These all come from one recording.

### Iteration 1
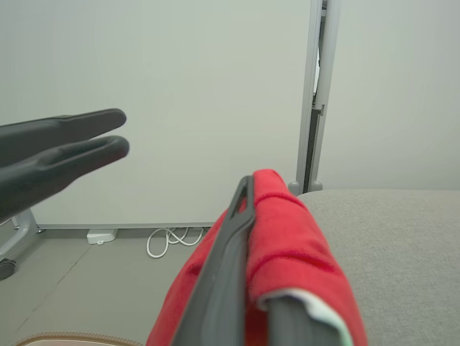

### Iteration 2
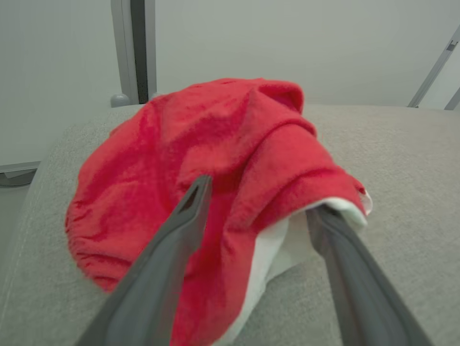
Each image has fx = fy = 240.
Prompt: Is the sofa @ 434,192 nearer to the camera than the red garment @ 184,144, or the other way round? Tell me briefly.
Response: I'd say the red garment.

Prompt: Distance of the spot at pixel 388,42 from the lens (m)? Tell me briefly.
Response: Approximately 0.670 metres.

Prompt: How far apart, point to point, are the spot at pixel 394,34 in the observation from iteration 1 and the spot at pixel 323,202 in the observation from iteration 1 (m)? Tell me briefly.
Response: Looks like 0.519 metres.

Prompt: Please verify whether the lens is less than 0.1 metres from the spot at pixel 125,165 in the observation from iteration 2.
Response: no

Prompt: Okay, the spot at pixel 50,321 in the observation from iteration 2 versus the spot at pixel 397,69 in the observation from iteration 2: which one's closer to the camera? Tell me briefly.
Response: Closer: the spot at pixel 50,321 in the observation from iteration 2

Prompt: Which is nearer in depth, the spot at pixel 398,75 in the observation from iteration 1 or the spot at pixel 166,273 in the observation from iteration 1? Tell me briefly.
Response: Closer: the spot at pixel 398,75 in the observation from iteration 1

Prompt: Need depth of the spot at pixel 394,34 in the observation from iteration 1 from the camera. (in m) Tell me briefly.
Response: Estimated at 0.571 metres.

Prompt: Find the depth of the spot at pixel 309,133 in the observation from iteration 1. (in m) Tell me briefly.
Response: Roughly 0.718 metres from the viewpoint.

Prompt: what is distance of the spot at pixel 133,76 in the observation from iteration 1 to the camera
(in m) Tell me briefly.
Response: Around 0.683 metres.

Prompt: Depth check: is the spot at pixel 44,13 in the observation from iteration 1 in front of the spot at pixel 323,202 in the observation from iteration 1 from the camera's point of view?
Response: no

